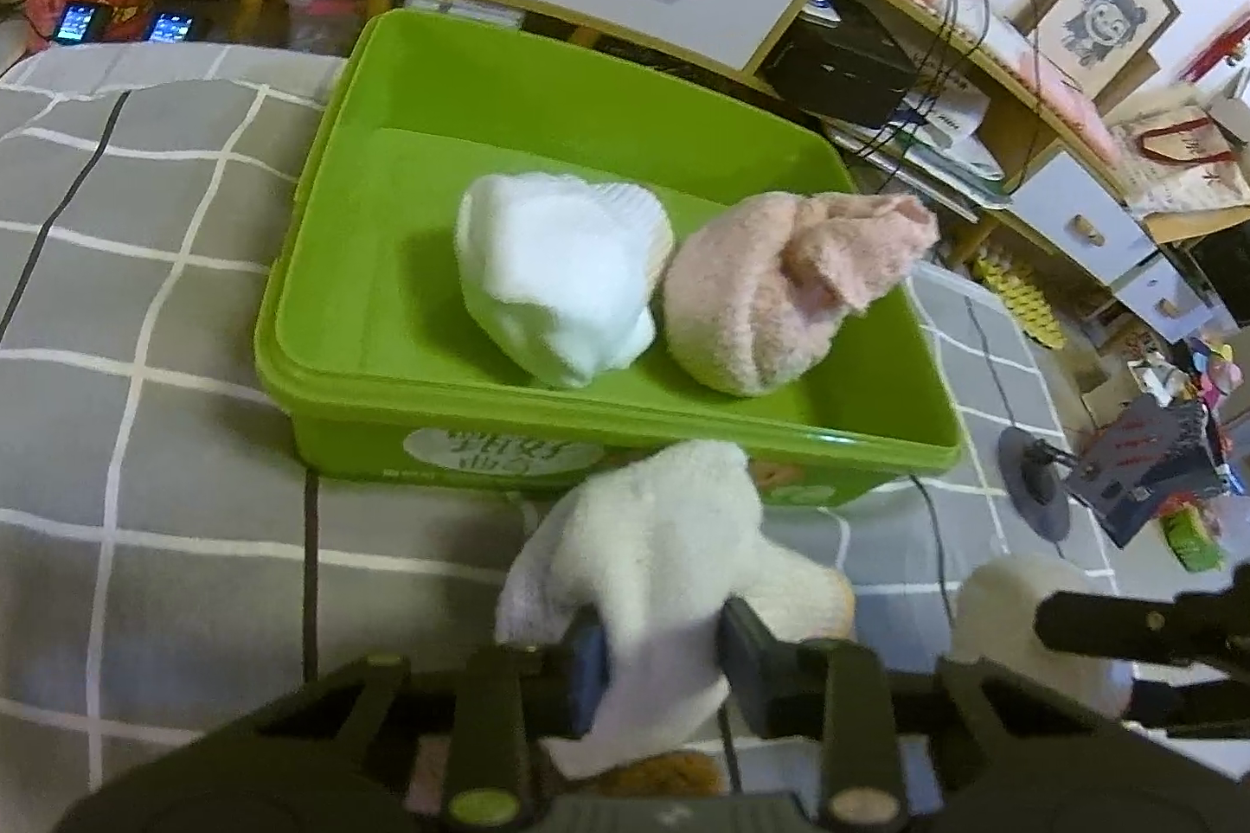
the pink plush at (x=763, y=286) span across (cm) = 7
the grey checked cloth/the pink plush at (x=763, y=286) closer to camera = grey checked cloth
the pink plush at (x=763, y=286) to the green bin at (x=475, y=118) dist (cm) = 17
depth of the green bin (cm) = 27
